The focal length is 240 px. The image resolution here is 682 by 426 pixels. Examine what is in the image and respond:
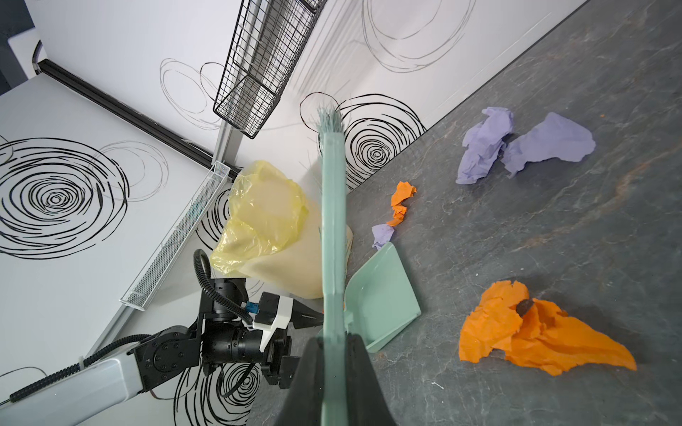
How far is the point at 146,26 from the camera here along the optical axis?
0.568 metres

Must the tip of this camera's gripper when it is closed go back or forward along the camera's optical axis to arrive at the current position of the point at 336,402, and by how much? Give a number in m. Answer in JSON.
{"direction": "back", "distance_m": 0.019}

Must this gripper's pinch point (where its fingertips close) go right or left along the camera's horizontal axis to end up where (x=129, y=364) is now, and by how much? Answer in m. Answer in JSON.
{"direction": "left", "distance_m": 0.273}

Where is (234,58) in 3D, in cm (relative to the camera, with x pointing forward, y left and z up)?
(53.0, 21.9, 32.1)

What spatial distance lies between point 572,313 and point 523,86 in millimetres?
315

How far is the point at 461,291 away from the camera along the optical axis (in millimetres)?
287

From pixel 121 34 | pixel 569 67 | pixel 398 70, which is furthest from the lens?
pixel 121 34

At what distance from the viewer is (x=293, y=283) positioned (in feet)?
1.764

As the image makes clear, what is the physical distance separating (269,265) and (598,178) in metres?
0.481

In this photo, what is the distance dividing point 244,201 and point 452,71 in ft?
1.566

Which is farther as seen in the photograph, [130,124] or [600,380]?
[130,124]

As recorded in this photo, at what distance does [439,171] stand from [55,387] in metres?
0.613

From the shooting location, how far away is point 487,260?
0.278 meters

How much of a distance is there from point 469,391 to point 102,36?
1.012m

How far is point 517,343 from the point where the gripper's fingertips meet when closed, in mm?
200

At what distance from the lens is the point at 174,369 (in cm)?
34.0

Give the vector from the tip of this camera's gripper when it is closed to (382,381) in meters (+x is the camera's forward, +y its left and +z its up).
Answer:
(0.227, -0.067, -0.163)

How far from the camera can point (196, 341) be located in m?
0.358

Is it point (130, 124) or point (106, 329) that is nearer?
point (106, 329)

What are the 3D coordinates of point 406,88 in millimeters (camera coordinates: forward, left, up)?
(533, -163, 259)

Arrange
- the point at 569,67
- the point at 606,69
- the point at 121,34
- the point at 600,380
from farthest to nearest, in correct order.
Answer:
the point at 121,34, the point at 569,67, the point at 606,69, the point at 600,380

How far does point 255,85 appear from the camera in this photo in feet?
1.887

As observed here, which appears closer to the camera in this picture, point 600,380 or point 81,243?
point 600,380

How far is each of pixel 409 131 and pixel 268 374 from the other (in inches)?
22.33

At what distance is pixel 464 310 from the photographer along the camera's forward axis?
27.2 cm

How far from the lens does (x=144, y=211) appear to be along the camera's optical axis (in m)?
0.725

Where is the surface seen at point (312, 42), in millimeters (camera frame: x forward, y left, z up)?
(516, 45, 345)
